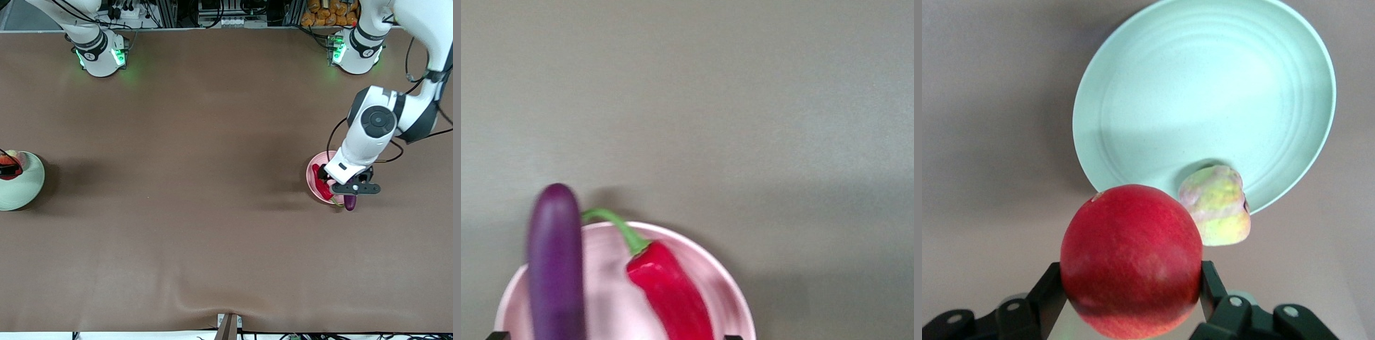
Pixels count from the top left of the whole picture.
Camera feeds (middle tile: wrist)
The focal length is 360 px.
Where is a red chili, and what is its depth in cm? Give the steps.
Pixel: (679, 319)
Edge pixels: (652, 308), (693, 283)
Span in pixels = √((693 - 652)² + (308 - 283)²) = 48 px
Physical span ≈ 3.3 cm
Depth = focal length · physical span / span in pixels = 360 · 3.3 / 48 = 24.8 cm
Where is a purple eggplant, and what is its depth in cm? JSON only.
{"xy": [560, 309], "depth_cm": 23.2}
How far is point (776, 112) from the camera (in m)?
0.267
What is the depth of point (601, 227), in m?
0.262
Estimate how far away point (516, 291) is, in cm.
27.3
